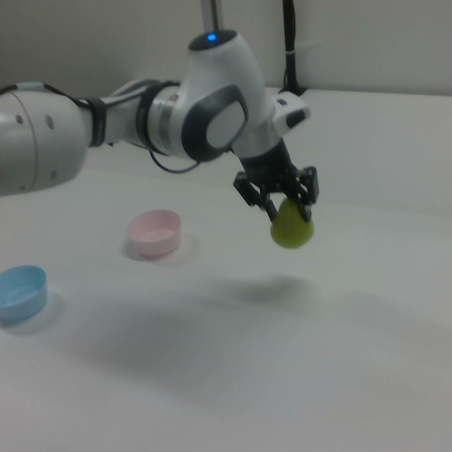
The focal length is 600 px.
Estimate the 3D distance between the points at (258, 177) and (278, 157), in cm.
4.5
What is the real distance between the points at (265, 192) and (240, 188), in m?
0.044
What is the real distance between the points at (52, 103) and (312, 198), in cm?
46.8
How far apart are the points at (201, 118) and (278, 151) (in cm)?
17.8
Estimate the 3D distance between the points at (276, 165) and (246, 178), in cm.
8.6
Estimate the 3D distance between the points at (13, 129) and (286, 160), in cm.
44.8
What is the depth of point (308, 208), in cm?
98.1
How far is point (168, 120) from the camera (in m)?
0.778
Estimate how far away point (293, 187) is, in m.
0.970
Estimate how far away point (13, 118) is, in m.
0.599
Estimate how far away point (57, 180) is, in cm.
64.7
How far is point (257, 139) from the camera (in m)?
0.860
